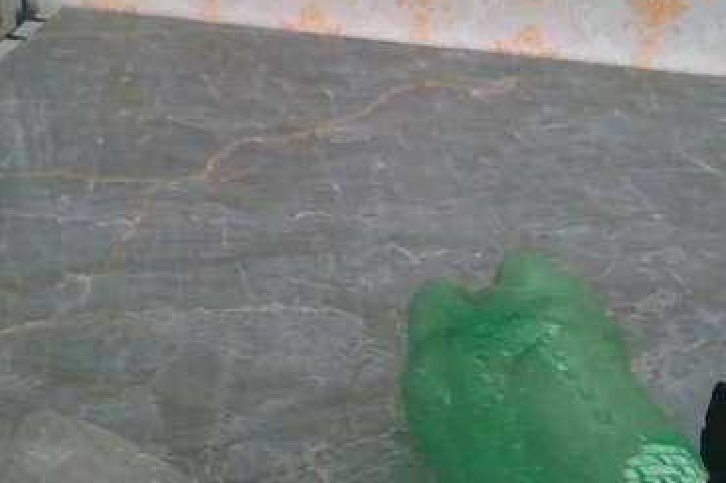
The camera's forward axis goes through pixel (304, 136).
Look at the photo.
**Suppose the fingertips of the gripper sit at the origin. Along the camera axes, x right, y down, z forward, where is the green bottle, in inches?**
(2.1, 1.4, 2.6)

